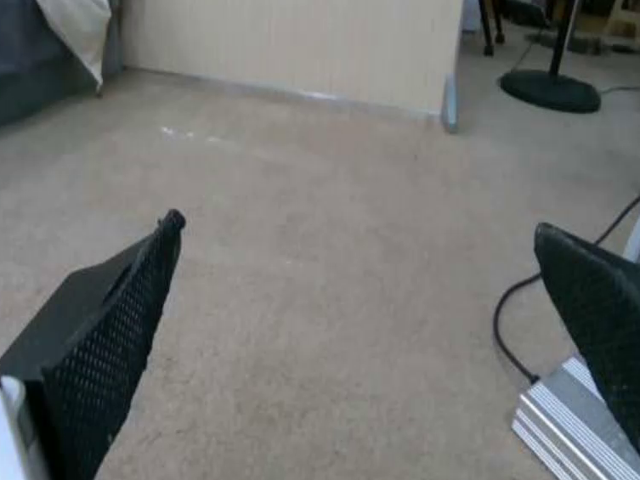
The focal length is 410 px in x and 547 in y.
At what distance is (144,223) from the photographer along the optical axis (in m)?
0.79

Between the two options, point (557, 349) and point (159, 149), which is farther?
point (159, 149)

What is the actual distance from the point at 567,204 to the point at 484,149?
277 millimetres

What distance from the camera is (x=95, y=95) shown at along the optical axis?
1269 mm

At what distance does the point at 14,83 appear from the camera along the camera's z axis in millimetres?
1053

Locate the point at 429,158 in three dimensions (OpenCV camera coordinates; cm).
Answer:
(28.9, -16.2, 109.5)

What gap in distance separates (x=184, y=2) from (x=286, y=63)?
1.220 ft

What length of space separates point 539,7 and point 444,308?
303.8 cm

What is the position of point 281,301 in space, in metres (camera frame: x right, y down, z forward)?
(-0.060, 0.071, 0.640)

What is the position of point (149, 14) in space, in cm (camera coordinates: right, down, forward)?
(-58.5, -57.7, 142.0)

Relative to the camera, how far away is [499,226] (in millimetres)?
863

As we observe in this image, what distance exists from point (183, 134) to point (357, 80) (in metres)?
0.58

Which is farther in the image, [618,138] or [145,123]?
[618,138]

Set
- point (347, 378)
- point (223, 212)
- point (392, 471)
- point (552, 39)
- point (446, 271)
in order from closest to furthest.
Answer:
1. point (392, 471)
2. point (347, 378)
3. point (446, 271)
4. point (223, 212)
5. point (552, 39)

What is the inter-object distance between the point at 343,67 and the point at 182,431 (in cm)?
108.5

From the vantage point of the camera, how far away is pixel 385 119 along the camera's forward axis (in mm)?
1285

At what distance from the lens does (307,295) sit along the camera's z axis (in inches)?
25.76

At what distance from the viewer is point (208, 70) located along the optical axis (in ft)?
4.74

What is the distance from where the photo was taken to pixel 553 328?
633 millimetres

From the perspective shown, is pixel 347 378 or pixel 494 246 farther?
pixel 494 246

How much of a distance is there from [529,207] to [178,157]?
82.4 cm

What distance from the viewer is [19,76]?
3.463ft

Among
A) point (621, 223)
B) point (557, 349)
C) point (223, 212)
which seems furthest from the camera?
point (621, 223)
